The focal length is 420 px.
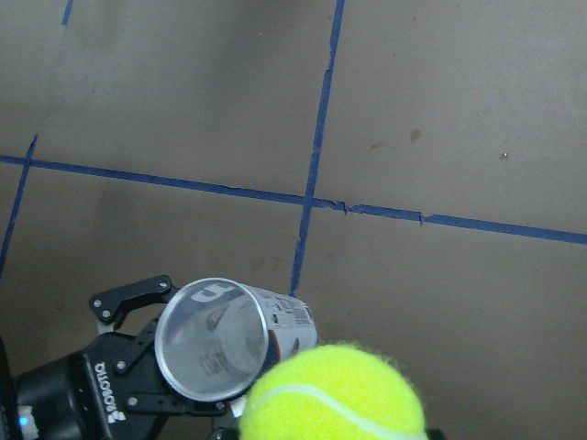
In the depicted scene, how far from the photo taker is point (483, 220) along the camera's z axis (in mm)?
443

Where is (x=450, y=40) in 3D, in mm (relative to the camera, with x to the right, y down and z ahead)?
(177, -202, 481)

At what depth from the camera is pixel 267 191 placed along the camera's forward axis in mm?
500

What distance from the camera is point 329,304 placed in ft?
1.520

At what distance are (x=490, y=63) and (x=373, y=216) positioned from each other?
21.2 cm

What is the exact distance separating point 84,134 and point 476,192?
0.497 metres

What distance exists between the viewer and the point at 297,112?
0.508 metres

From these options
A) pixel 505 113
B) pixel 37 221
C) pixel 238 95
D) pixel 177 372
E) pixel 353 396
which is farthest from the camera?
pixel 37 221

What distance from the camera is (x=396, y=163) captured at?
47.2 centimetres

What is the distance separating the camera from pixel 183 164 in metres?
0.530

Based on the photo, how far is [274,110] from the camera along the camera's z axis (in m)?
0.514

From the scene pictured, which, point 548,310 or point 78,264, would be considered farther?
point 78,264

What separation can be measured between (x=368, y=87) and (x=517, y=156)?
0.588ft

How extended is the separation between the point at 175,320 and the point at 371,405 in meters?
0.181

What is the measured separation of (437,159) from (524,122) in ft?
0.316

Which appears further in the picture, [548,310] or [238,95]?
[238,95]

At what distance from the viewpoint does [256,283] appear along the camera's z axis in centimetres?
48.5

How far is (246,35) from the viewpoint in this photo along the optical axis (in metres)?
0.540

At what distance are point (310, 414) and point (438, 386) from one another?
324 mm

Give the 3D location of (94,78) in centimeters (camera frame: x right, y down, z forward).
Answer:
(-27.5, -19.3, 58.1)

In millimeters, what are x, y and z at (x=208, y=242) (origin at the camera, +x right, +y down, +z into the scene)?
(-103, 29, 506)

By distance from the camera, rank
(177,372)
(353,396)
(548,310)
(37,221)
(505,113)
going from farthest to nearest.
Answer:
(37,221) > (505,113) > (548,310) > (177,372) > (353,396)

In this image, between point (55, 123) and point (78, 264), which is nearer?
point (78, 264)
